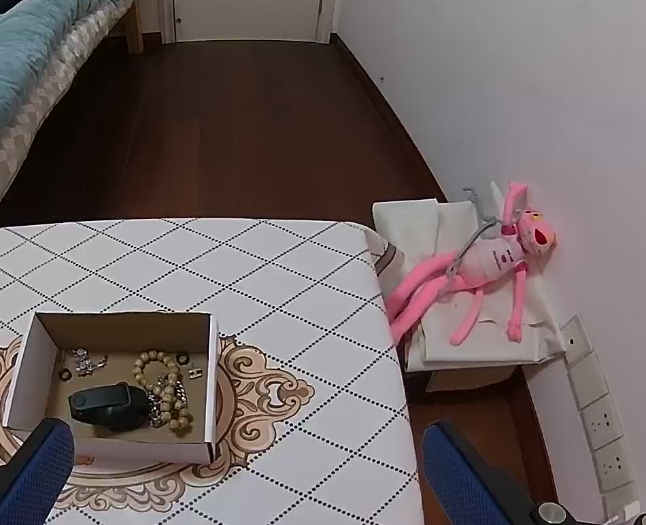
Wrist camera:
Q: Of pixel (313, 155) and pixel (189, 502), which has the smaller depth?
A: pixel (189, 502)
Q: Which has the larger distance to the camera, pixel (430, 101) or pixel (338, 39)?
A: pixel (338, 39)
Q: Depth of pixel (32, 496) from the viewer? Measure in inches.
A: 3
